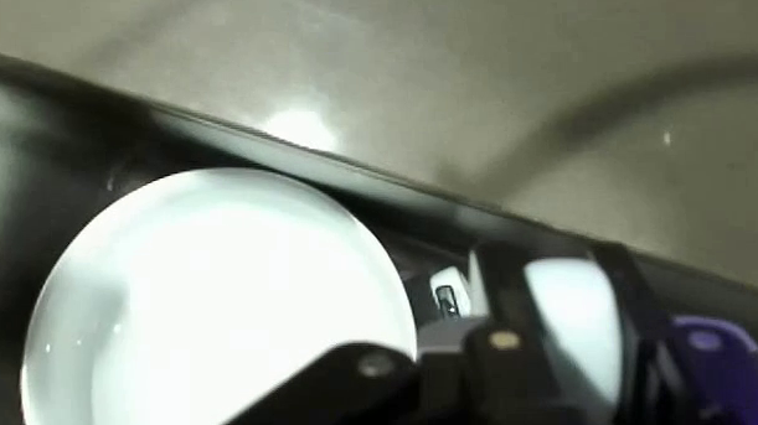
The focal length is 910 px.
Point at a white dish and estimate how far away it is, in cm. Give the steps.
Location: (225, 274)
Opposite edges: (22, 400), (363, 226)
Span in the image = √((363 − 22)² + (400 − 226)²) = 383 px
True span ≈ 15.5 cm
Depth = focal length × true span ÷ span in the image = 910 × 15.5 ÷ 383 = 36.8 cm
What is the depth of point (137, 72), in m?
0.27
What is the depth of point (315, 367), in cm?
12.2
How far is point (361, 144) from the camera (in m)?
0.25
